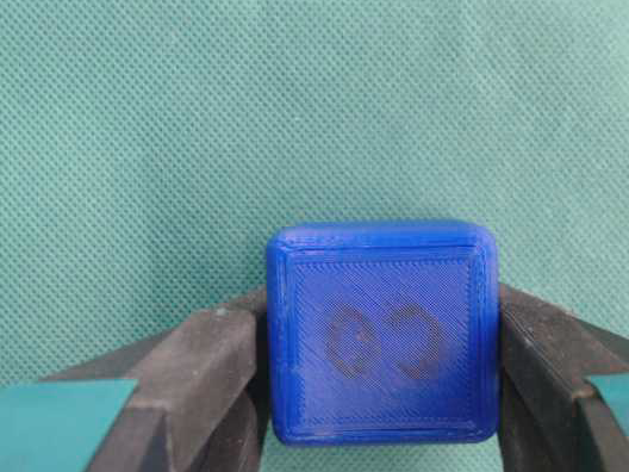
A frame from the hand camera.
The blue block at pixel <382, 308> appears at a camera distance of 0.128 m.
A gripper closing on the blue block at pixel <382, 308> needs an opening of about 0.039 m.
